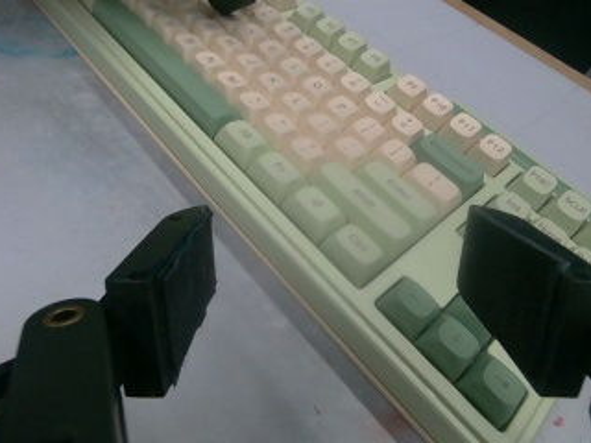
depth of pixel column 490, row 381 (m) = 0.130
farther one between pixel column 154, row 263 and pixel column 287, row 318 = pixel column 287, row 318
pixel column 442, row 399 observed depth (m) = 0.131
pixel column 2, row 117 range from camera (m) = 0.192
true distance pixel column 442, row 399 to pixel column 287, row 318 (m) = 0.063
pixel column 41, row 32 camera depth (m) = 0.239
pixel column 446, row 270 distance from lens (m) = 0.162
